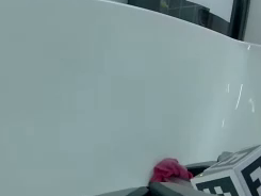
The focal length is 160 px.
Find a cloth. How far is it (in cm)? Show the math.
Pixel: (172, 171)
Endpoints: (152, 170), (187, 169)
Span in pixels = √((187 - 152)² + (170 - 169)²) = 35 px
Actual span ≈ 6.4 cm
Distance = focal length × actual span / span in pixels = 160 × 6.4 / 35 = 29.3 cm
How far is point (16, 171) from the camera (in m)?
0.164
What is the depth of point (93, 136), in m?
0.215
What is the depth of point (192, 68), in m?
0.292
